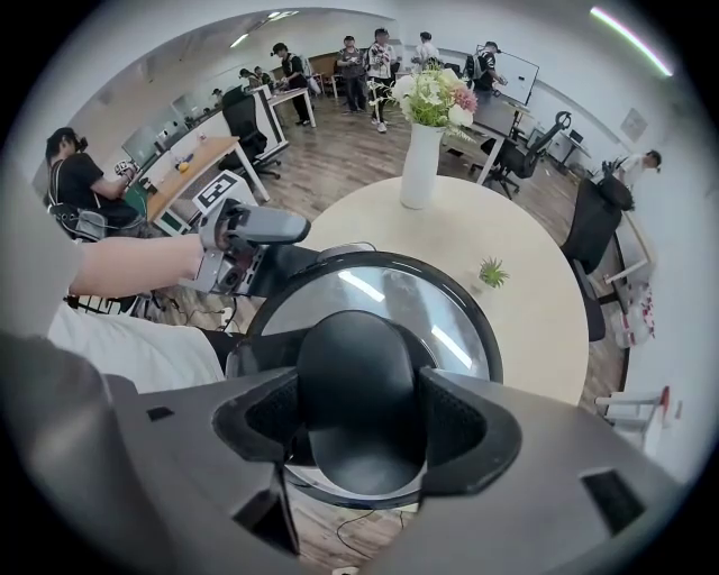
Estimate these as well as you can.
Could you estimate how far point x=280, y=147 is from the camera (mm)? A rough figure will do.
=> 2125 mm
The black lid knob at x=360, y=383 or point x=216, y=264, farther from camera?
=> Point x=216, y=264
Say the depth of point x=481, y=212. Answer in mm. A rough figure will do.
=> 468 mm
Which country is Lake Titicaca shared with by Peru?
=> Bolivia
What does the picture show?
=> A fisheye view of a gripper at a clear, black-rimmed lid by a round table with a vase of flowers, in a room where several people are standing or working.
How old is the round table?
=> The photo can't show how old the table is.
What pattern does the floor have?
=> The floor has a wood-plank pattern.
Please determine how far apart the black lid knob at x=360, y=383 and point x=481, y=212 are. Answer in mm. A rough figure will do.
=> 631 mm
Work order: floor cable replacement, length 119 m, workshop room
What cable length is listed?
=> The listed cable length is 119 m.
